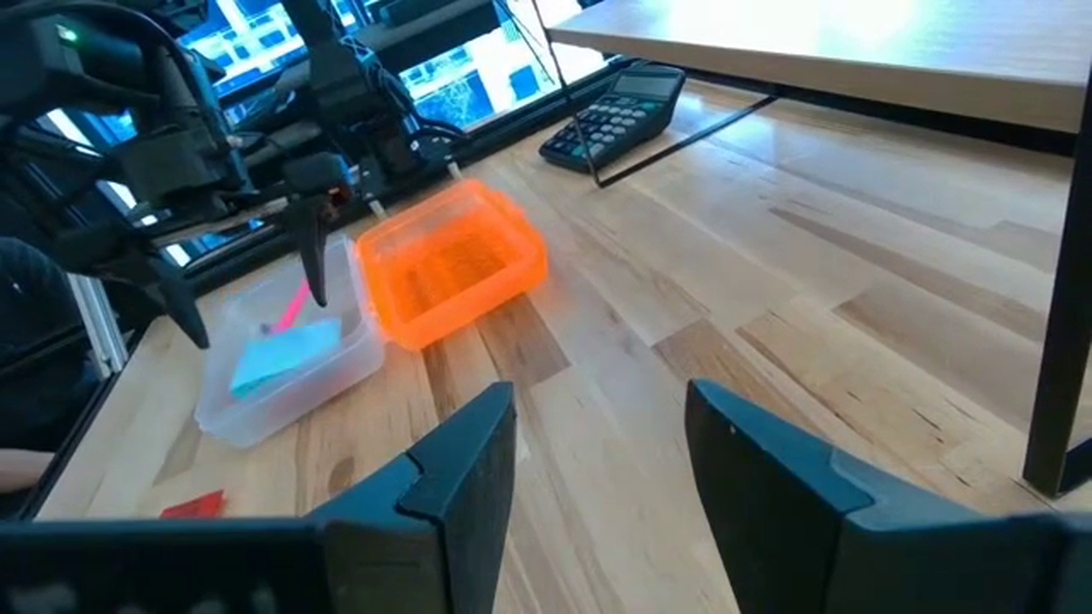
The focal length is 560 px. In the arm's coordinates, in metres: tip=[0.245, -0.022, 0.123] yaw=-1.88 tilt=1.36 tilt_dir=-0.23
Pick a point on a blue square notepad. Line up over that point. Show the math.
Blue square notepad: pixel (278, 352)
Going straight down, the gripper lands: below the picture
Gap right in the picture ~ -0.270 m
Gap up in the picture ~ 0.250 m
Picture right, in the arm's axes = (cos(yaw), sin(yaw)) = (cos(-1.88), sin(-1.88)) = (-0.304, -0.953)
Picture up, in the arm's axes = (-sin(yaw), cos(yaw)) = (0.953, -0.304)
Move = gap right * picture right + gap up * picture up = -0.270 * (-0.304, -0.953) + 0.250 * (0.953, -0.304) = (0.320, 0.181) m
New position = tip + move = (0.245, -0.022) + (0.320, 0.181) = (0.565, 0.159) m
Length of the move = sqrt(0.320**2 + 0.181**2) = 0.368 m
Lined up already (within 0.02 m)? 0.368 >= 0.02, so no
